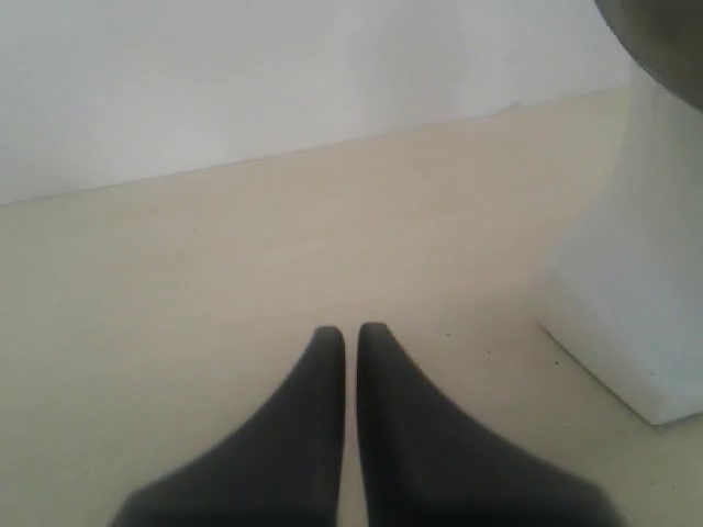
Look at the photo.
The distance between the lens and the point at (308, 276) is 41.4 centimetres.
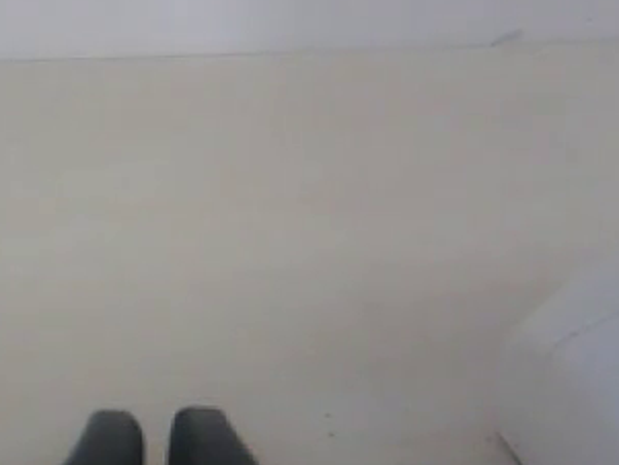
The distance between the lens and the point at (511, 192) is 52.0 centimetres.
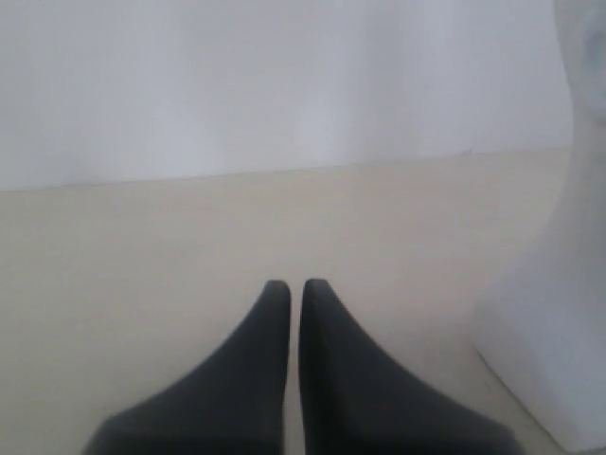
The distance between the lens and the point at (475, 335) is 34.0 centimetres.
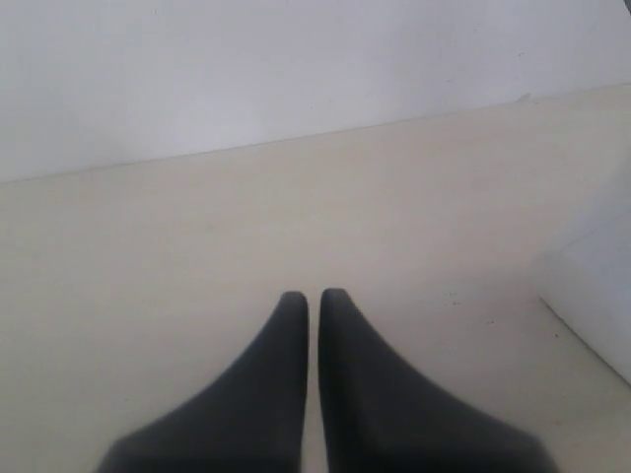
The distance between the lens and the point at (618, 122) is 58.3 centimetres.
